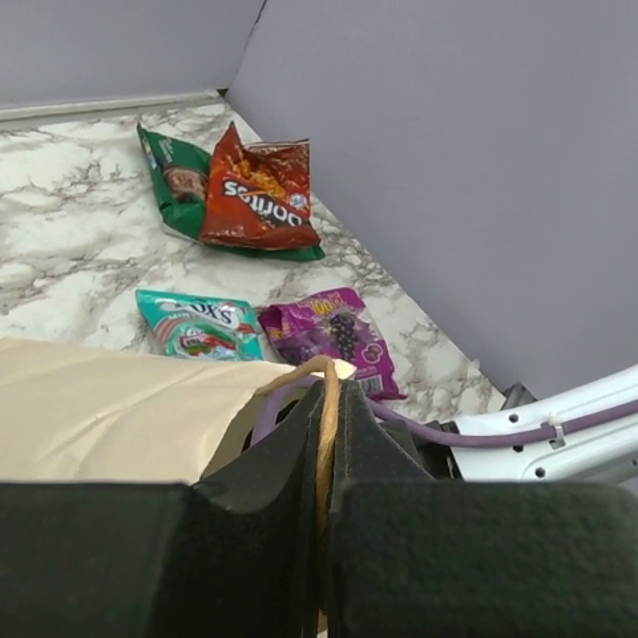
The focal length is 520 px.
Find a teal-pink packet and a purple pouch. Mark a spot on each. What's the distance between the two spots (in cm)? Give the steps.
Teal-pink packet: at (201, 326), depth ≈ 55.4 cm
Purple pouch: at (327, 332), depth ≈ 64.1 cm
Offset in the image plane ≈ 13.0 cm
Depth offset = 64.1 - 55.4 = 8.7 cm
Distance = √(offset in the image plane² + depth offset²) = √(13.0² + 8.7²) = 15.6 cm
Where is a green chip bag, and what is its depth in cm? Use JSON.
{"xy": [172, 170], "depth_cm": 67.0}
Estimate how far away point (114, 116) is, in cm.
73.7
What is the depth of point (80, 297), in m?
0.550
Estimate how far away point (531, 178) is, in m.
0.744
